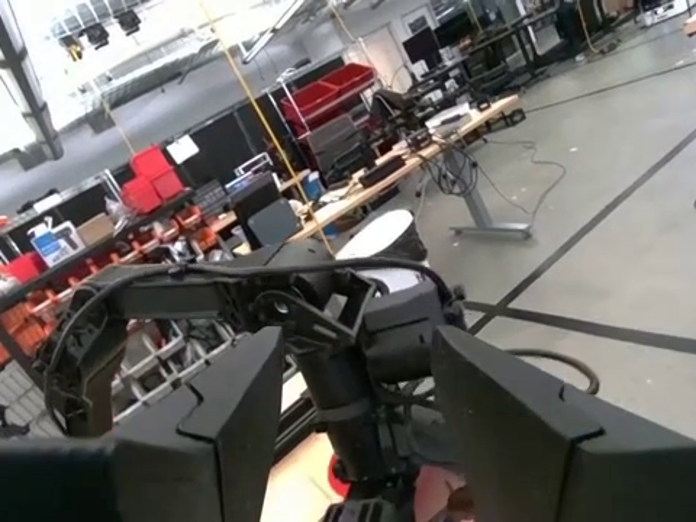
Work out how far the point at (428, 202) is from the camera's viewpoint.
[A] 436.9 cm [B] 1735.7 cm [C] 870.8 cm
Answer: [A] 436.9 cm
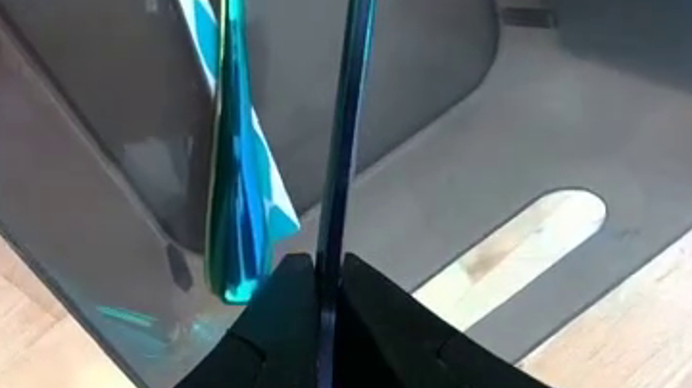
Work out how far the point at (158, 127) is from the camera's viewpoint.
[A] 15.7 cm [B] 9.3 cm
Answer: [A] 15.7 cm
